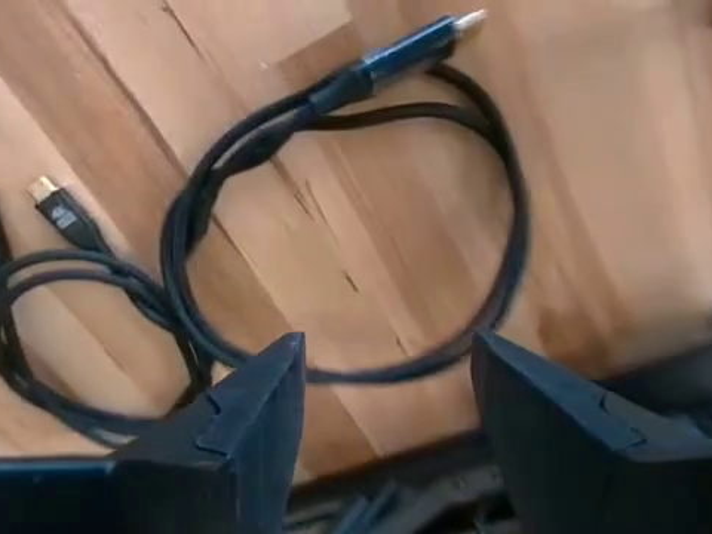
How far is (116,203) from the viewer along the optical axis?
0.701ft

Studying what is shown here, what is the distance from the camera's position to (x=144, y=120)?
0.643ft

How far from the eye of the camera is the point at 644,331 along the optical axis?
23.7 centimetres

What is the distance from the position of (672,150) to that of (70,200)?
257 mm

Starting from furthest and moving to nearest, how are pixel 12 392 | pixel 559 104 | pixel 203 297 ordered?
pixel 12 392, pixel 203 297, pixel 559 104

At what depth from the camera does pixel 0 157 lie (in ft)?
0.67

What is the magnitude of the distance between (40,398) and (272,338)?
13.1cm

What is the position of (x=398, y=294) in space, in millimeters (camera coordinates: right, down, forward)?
(20, 13, 231)

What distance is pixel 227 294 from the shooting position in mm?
234

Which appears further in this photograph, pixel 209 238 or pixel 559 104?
pixel 209 238

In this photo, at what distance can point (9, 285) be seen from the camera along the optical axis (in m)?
0.23

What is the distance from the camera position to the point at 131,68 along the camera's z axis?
0.19 m

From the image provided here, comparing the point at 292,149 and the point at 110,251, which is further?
the point at 110,251

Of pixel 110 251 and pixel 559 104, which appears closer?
pixel 559 104

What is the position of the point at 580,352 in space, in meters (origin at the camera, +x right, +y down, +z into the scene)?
(0.114, 0.043, 0.244)

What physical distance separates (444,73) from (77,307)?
0.21 m

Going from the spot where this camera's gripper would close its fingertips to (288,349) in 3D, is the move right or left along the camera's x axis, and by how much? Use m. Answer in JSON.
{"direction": "left", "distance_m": 0.022}

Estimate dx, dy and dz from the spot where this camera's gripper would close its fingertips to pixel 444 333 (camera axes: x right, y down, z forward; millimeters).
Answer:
(35, 14, 132)

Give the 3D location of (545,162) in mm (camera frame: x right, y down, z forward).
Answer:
(78, -43, 200)

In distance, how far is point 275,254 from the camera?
22.3cm

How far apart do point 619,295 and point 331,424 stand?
0.17 m

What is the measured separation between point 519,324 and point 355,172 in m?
0.11

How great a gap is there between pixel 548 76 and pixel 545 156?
0.103ft

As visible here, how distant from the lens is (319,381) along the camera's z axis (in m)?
0.26

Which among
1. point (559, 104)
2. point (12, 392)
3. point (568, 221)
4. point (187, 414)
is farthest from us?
point (12, 392)

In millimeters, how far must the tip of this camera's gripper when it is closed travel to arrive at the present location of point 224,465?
59

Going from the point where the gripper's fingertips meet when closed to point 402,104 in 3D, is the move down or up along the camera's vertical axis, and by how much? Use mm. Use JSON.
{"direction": "up", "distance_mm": 83}
